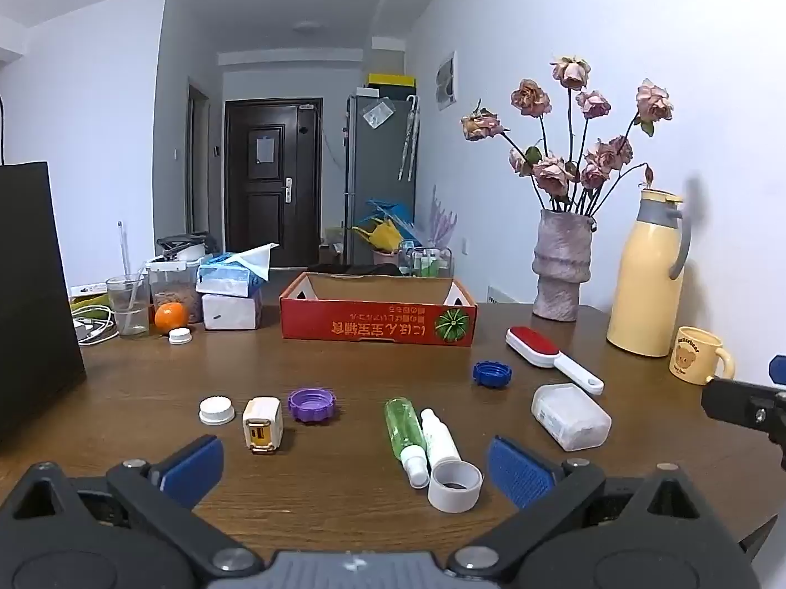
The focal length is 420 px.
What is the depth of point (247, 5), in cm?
270.5
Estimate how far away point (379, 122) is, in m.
3.036
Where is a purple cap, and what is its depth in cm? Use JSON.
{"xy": [310, 403], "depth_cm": 48.0}
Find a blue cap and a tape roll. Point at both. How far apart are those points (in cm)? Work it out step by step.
Blue cap: at (496, 376), depth ~ 53.8 cm
Tape roll: at (462, 486), depth ~ 35.3 cm
Gap in the image plane ~ 12.4 cm
Depth gap = 53.8 - 35.3 = 18.5 cm
Distance = sqrt(gap in the image plane**2 + depth gap**2) = sqrt(12.4**2 + 18.5**2) = 22.3 cm
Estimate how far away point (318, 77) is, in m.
4.324
